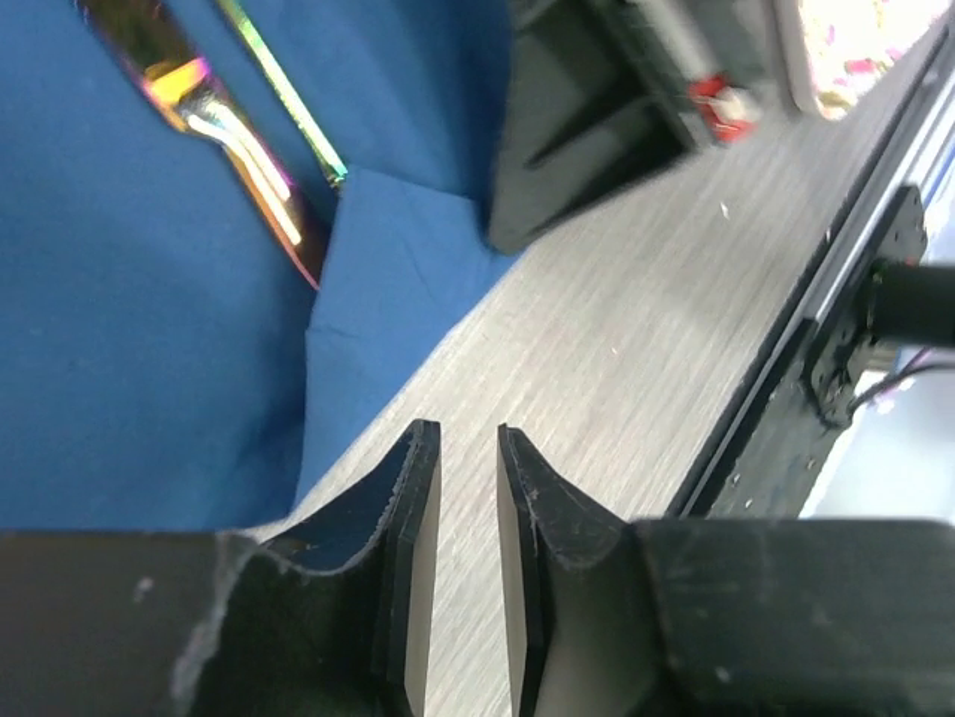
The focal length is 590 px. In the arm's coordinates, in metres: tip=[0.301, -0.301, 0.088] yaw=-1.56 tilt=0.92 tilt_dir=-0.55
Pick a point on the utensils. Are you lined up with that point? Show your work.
Utensils: pixel (246, 142)
Spot straight below the gripper: (353, 390)
Gap right in the image ≈ -0.034 m
Gap up in the image ≈ 0.077 m
Image right, in the arm's axes = (cos(yaw), sin(yaw)) = (cos(-1.56), sin(-1.56)) = (0.011, -1.000)
Image up, in the arm's axes = (-sin(yaw), cos(yaw)) = (1.000, 0.011)
Move = gap right · image right + gap up · image up = -0.034 · (0.011, -1.000) + 0.077 · (1.000, 0.011) = (0.077, 0.035) m
Goal = tip + move = (0.301, -0.301) + (0.077, 0.035) = (0.378, -0.266) m
Distance to move = √(0.077² + 0.035²) = 0.085 m
Lined up (within 0.02 m)? 0.085 ≥ 0.02, so no
